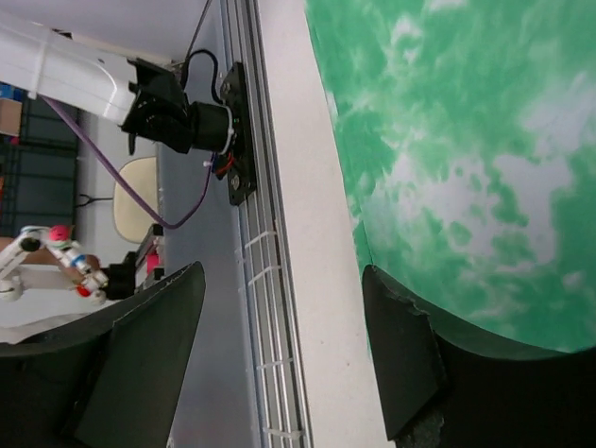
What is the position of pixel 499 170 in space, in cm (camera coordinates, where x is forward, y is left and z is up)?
(16.7, -9.2, 2.4)

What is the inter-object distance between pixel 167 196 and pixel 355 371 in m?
0.75

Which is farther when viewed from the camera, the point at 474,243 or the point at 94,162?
the point at 94,162

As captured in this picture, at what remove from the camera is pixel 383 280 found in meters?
0.12

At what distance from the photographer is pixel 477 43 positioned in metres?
0.18

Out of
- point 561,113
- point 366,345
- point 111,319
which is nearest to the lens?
point 111,319

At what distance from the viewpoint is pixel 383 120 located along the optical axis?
0.715 ft

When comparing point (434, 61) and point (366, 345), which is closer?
point (434, 61)

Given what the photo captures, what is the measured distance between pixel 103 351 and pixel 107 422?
1.6 centimetres

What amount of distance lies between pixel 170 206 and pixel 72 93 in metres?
0.51

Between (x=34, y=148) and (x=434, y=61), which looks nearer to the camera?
(x=434, y=61)

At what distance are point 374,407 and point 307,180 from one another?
208 millimetres

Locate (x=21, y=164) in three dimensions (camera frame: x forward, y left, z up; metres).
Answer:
(2.113, 1.592, 0.339)

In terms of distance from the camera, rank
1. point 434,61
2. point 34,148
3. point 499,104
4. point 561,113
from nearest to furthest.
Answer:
point 561,113, point 499,104, point 434,61, point 34,148

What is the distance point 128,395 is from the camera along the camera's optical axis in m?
0.08

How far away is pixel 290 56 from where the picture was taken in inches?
15.92

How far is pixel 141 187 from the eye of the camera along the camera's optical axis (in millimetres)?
1510

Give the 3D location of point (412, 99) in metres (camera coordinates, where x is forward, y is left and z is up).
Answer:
(0.206, -0.064, 0.069)

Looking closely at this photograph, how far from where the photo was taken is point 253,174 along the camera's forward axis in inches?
18.60

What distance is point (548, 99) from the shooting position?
0.15m

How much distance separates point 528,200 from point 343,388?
215 millimetres

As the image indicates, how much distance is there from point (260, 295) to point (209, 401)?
264mm

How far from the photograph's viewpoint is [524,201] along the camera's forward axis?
0.16 m
